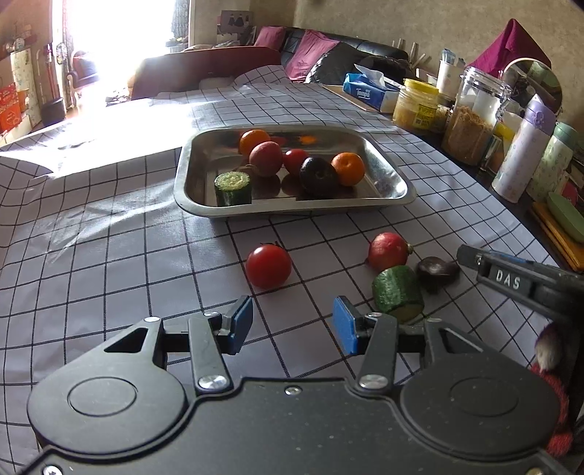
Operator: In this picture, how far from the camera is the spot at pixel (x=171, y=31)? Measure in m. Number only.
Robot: 2.852
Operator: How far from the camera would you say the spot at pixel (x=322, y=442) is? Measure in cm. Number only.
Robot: 4.2
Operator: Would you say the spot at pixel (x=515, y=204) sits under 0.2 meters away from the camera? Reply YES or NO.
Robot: NO.
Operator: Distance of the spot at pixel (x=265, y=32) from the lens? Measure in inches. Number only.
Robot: 108.2
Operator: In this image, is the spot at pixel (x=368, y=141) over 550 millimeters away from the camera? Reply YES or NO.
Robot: NO.
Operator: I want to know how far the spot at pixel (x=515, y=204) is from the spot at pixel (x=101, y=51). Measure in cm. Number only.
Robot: 484.1
